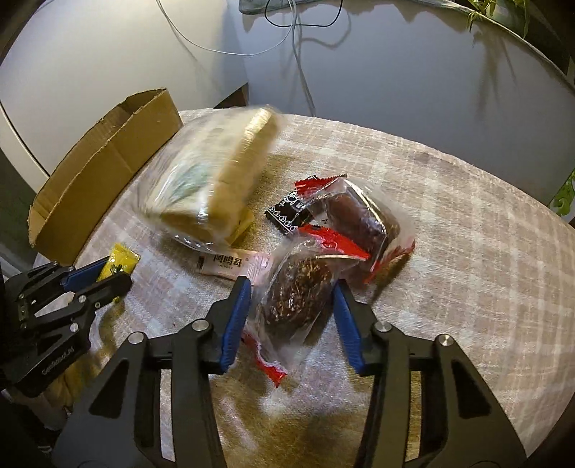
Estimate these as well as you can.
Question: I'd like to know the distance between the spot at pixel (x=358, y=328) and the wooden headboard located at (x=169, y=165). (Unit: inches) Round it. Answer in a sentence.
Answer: The camera can't see the wooden headboard from here.

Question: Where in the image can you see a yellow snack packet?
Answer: (x=120, y=260)

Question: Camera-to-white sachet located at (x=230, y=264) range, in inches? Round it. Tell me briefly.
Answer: About 6 inches from the camera.

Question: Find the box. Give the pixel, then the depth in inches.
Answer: (x=107, y=162), 7 inches

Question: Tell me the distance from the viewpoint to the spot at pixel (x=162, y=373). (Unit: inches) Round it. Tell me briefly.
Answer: Close to 4 inches.

